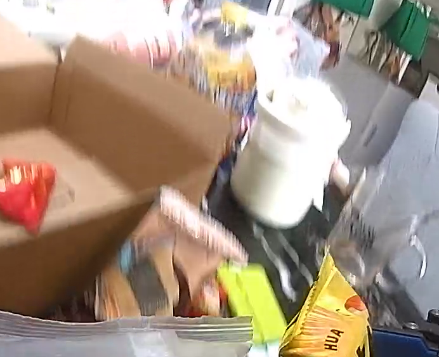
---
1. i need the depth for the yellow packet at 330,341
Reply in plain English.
11.6 cm, roughly.
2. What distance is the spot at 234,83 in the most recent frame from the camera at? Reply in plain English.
Estimated at 42.3 cm.
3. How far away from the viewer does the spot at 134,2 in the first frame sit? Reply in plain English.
Maybe 64.8 cm.
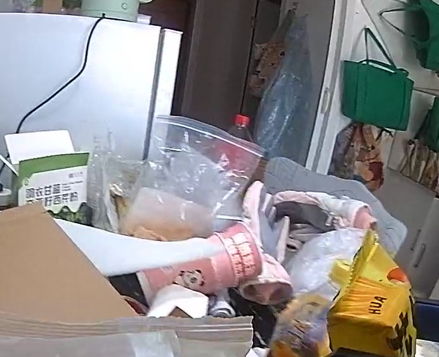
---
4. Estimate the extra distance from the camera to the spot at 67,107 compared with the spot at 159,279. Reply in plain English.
Around 36.0 cm, I think.
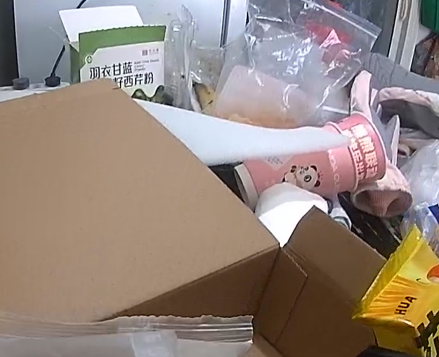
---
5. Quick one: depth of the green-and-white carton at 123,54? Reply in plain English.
Looks like 48.6 cm.
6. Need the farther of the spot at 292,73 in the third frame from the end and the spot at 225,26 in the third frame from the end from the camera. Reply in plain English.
The spot at 292,73 in the third frame from the end is farther.
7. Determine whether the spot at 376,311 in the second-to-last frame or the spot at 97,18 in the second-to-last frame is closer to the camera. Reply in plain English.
The spot at 376,311 in the second-to-last frame, it seems.
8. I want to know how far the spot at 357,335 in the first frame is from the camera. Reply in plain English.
12.4 cm or so.
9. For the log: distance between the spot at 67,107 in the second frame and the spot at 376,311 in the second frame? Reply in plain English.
Around 89.6 cm, point to point.
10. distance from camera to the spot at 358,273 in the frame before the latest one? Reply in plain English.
14.3 cm, roughly.
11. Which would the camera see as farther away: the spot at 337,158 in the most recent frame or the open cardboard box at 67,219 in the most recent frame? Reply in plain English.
That's the spot at 337,158 in the most recent frame.
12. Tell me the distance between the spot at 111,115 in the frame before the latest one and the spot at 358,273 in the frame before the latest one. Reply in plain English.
Just about 87.9 cm.
